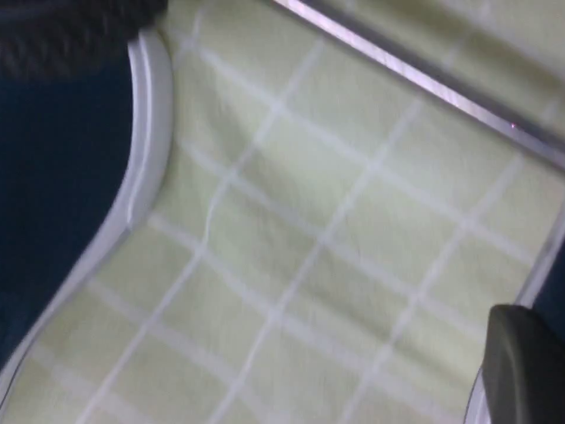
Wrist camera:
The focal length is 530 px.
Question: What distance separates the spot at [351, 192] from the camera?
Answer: 23.9 centimetres.

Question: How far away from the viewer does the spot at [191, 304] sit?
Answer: 24.5 centimetres.

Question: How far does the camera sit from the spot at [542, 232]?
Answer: 22.6 centimetres.

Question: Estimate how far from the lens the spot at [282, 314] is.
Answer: 23.9 centimetres.

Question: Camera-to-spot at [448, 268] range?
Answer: 23.0 centimetres.

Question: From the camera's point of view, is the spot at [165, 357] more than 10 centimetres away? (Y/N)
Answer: Y.

